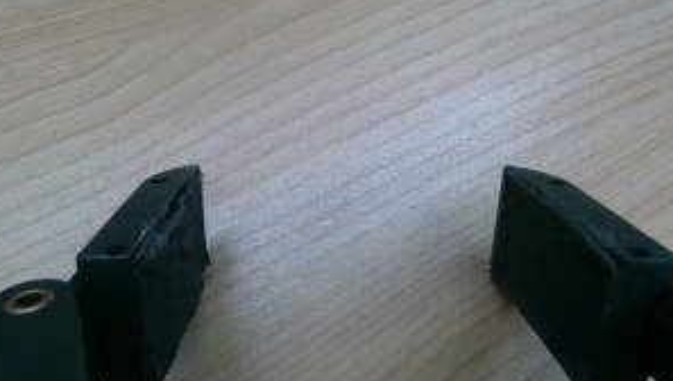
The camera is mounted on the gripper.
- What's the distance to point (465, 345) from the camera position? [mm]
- Somewhere near 102 millimeters.
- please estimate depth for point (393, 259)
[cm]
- 10.9 centimeters from the camera.
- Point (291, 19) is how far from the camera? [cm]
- I'd estimate 14.2 centimeters.
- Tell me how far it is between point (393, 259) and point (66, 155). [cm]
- 8.3 centimeters
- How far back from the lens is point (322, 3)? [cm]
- Close to 14.6 centimeters.
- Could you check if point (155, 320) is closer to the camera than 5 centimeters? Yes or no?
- no
